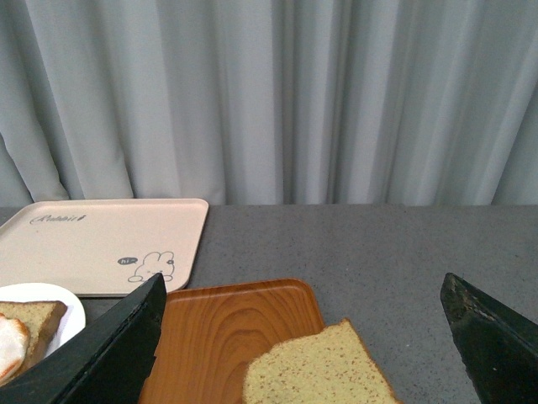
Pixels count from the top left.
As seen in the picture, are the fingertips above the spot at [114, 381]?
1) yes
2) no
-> 1
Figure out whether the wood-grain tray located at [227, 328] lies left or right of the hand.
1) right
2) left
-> 2
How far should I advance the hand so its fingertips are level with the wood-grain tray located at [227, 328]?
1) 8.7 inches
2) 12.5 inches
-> 1
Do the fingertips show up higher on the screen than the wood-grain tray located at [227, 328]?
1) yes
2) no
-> 1
